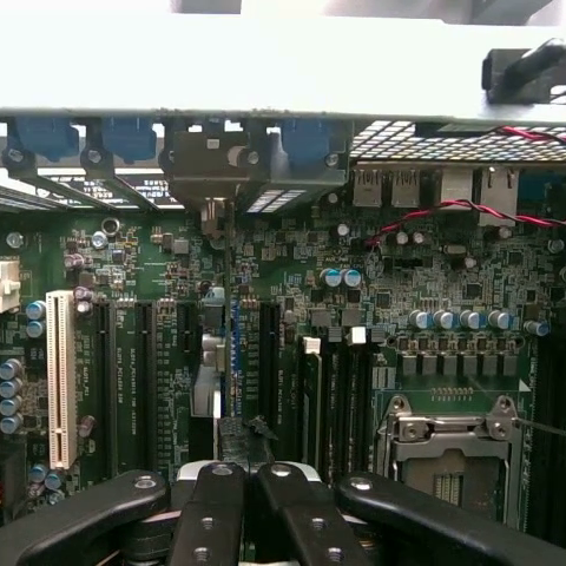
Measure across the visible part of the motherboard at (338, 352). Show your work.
Physical size ≈ 27.3 cm
Opposite edges: (0, 339), (536, 361)
Apparent size = √((536 - 0)² + (361 - 339)²) = 536 px
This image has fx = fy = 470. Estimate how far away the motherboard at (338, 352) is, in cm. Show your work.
Depth = focal length · physical size / apparent size = 470 · 27.3 / 536 = 23.9 cm
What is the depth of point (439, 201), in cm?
20.5
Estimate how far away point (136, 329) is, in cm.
22.9
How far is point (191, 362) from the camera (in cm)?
23.4
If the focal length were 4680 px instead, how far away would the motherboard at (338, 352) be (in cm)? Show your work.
Depth = focal length · physical size / apparent size = 4680 · 27.3 / 536 = 238.4 cm
